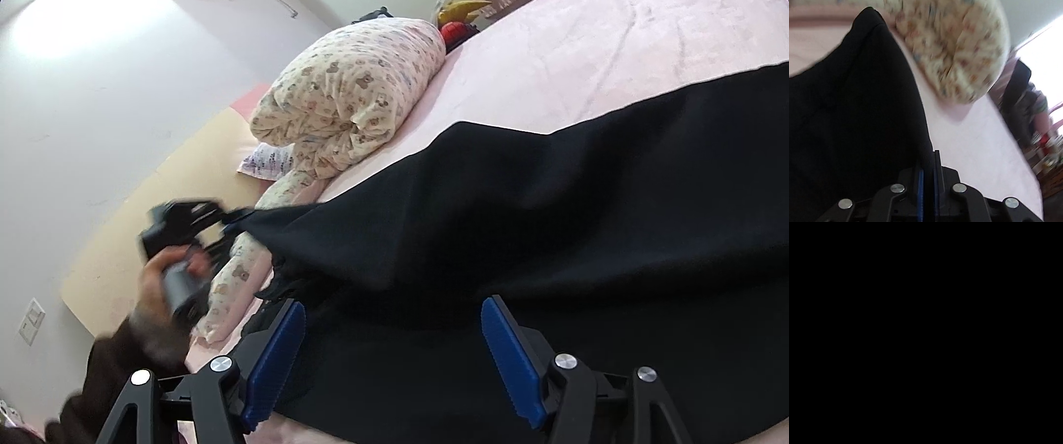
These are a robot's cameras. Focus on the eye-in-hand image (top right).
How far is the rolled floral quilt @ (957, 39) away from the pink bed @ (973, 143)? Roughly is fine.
14 inches
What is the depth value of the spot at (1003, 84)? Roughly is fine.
83 inches
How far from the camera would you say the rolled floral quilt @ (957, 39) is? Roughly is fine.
20 inches
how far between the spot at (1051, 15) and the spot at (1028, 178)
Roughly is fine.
83 inches
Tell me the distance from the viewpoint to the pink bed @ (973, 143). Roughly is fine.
23 inches
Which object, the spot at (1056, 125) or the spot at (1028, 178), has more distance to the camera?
the spot at (1056, 125)
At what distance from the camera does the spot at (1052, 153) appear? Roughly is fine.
69 inches
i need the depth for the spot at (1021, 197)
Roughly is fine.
28 inches
